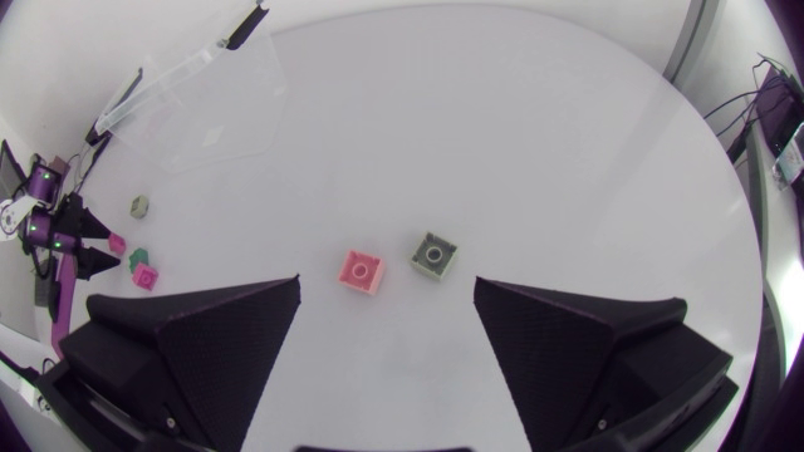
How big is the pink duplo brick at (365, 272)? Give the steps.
Real size ~ 3.6 cm
Opposite edges: (343, 265), (381, 278)
Size in the image = sqrt((381 - 343)**2 + (278 - 265)**2) = 40 px
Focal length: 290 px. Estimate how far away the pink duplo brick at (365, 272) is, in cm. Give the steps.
Distance from the camera = focal length * real size / size in the image = 290 * 3.6 / 40 = 26.1 cm
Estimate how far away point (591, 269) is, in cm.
22.0
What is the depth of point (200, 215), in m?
0.332
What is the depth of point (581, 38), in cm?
38.7
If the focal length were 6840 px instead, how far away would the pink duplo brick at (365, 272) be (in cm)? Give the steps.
Distance from the camera = focal length * real size / size in the image = 6840 * 3.6 / 40 = 615.6 cm
